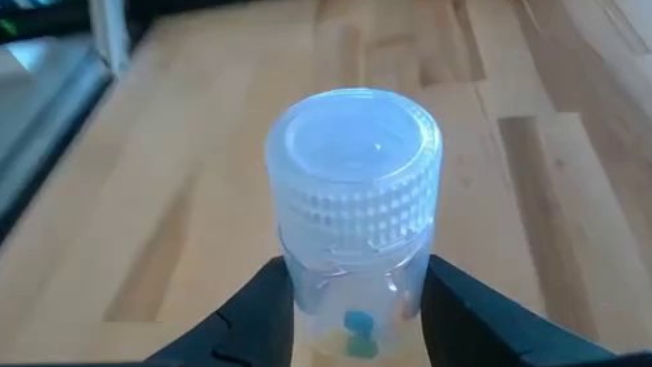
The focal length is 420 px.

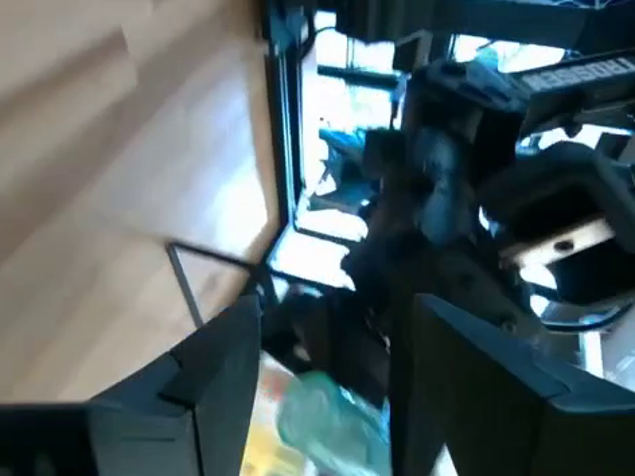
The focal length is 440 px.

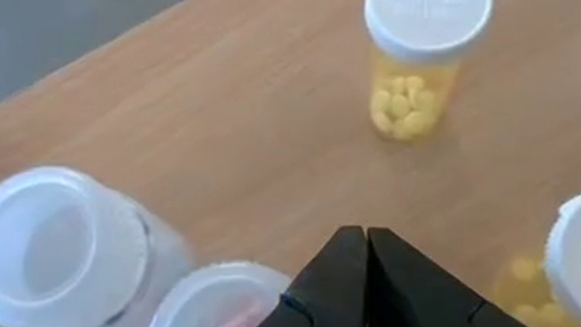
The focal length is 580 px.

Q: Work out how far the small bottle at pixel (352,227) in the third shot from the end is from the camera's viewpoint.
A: Looks like 7.6 centimeters.
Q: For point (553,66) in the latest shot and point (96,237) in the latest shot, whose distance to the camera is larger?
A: Point (553,66) in the latest shot is more distant.
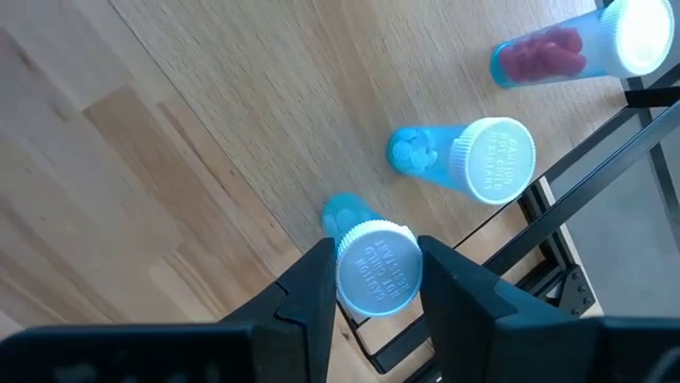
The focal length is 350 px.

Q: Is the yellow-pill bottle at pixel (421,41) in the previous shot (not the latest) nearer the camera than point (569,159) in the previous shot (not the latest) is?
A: yep
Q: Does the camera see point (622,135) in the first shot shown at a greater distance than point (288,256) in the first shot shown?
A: yep
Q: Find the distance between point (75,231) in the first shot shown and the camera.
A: About 26.7 centimeters.
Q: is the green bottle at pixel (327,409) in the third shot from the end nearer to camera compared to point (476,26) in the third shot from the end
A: yep
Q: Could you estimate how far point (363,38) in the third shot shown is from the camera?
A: The depth is 18.5 centimeters.
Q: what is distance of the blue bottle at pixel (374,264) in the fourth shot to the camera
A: Estimated at 9.3 centimeters.
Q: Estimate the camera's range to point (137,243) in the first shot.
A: 24.9 centimeters.
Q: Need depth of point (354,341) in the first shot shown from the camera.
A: 9.6 centimeters.
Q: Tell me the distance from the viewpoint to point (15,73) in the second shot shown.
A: Approximately 24.5 centimeters.
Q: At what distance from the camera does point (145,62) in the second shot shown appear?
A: Its depth is about 34.6 centimeters.
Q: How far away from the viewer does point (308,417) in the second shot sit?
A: 20.7 centimeters, roughly.
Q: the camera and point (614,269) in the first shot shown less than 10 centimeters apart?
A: nope
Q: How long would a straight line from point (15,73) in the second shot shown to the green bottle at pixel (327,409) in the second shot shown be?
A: Around 25.6 centimeters, point to point.
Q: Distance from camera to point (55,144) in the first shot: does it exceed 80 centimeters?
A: nope
